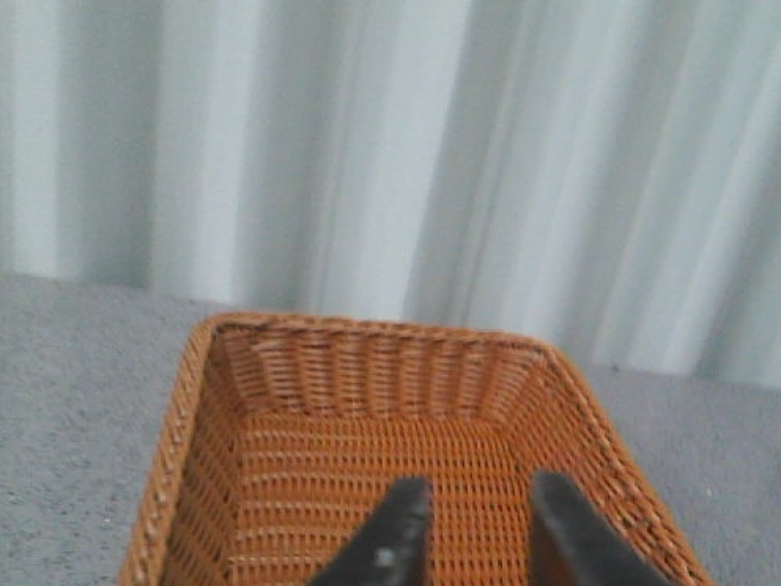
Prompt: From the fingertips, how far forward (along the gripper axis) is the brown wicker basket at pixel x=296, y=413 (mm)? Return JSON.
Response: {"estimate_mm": 343}

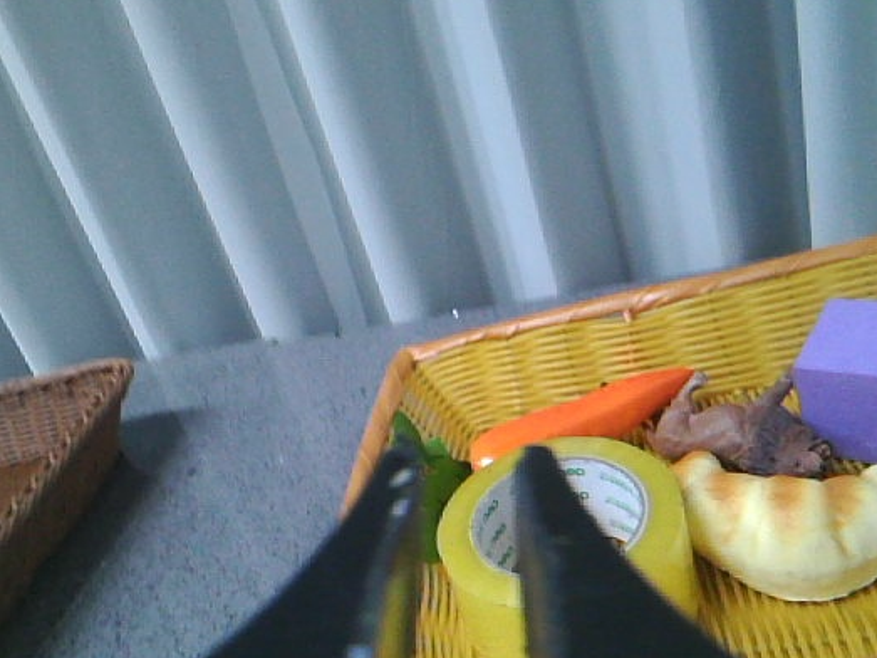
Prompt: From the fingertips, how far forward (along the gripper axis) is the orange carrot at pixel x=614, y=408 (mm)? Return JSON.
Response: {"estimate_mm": 304}

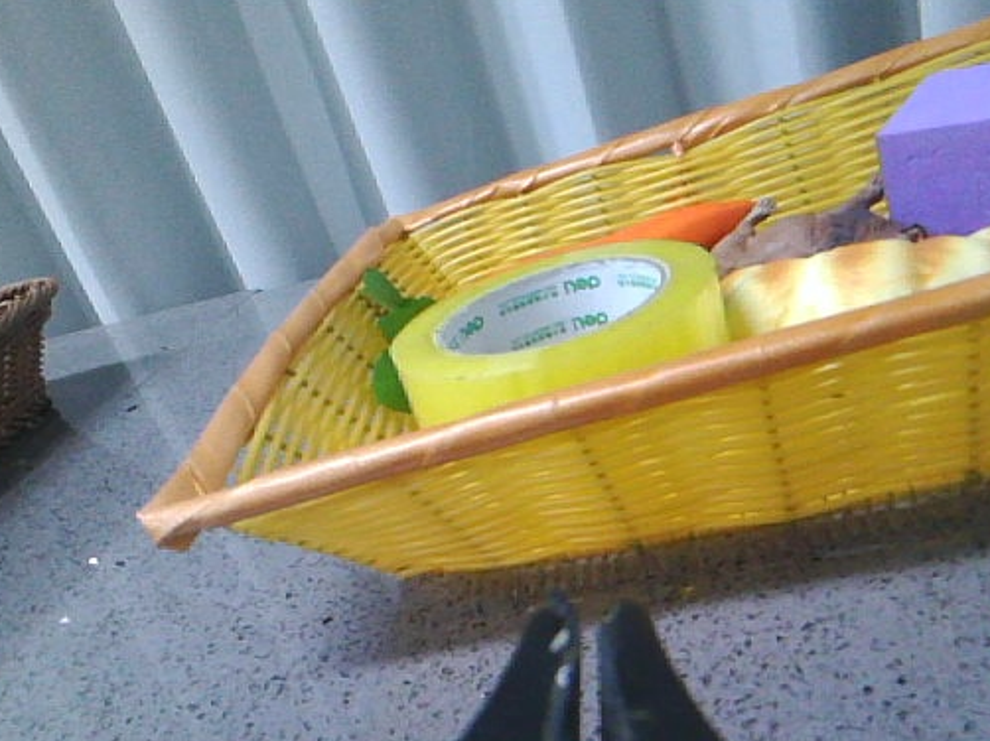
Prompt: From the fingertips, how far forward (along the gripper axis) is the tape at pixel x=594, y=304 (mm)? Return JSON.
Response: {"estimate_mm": 248}

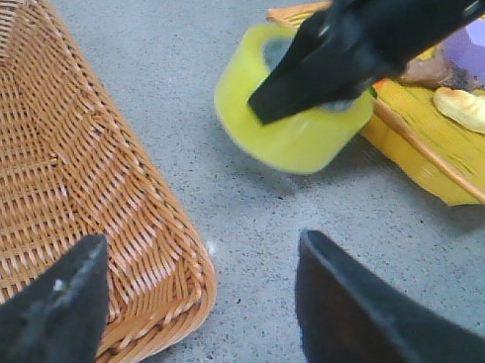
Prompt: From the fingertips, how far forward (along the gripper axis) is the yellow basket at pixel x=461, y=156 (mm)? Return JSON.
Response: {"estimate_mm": 351}

